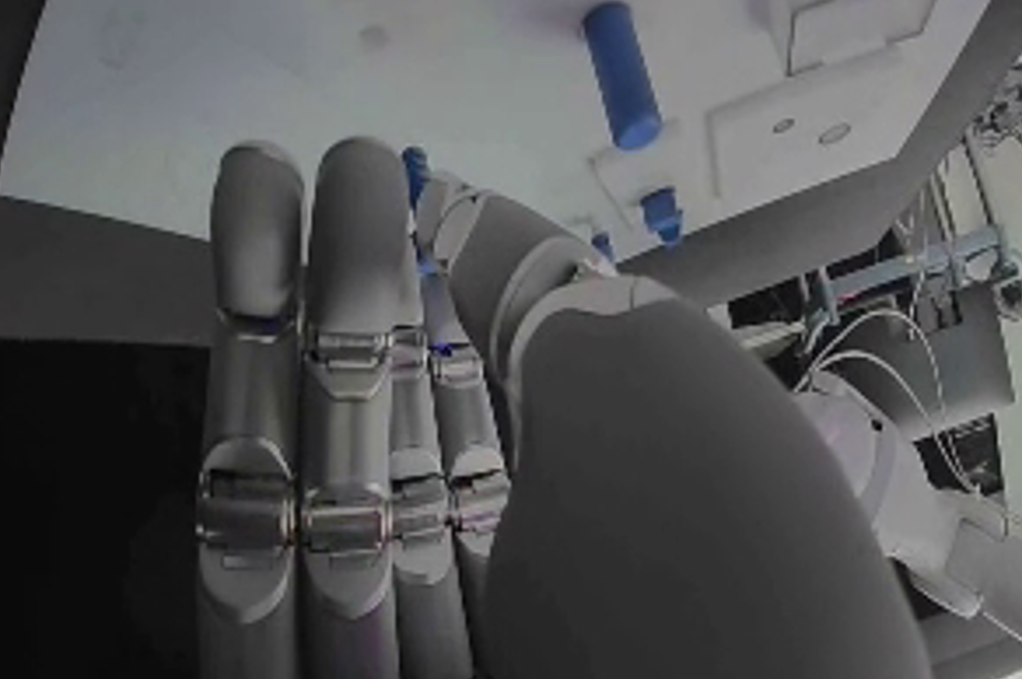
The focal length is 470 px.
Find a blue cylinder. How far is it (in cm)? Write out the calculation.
Location: (631, 106)
Edges: (603, 4), (642, 149)
Span in pixels = √((642 − 603)² + (149 − 4)²) = 150 px
True span ≈ 4.2 cm
Distance from the camera = focal length × true span ÷ span in pixels = 470 × 4.2 ÷ 150 = 13.2 cm
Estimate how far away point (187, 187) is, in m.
0.147
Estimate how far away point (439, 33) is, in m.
0.131
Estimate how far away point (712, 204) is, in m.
0.328
